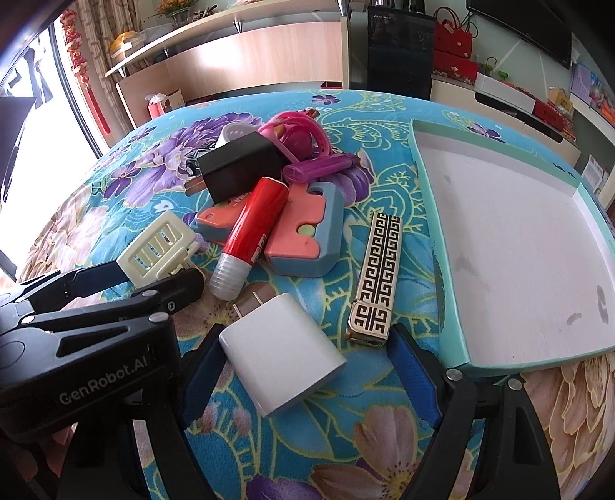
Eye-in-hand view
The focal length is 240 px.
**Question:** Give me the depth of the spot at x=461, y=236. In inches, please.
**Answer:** 5.5 in.

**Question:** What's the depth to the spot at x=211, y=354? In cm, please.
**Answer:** 8.9 cm.

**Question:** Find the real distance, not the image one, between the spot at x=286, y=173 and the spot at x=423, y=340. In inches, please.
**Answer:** 5.4 in.

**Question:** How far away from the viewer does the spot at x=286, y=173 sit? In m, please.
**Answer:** 0.157 m.

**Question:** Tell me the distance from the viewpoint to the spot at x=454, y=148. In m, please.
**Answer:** 0.197 m.

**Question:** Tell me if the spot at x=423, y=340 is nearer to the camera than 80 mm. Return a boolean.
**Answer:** False

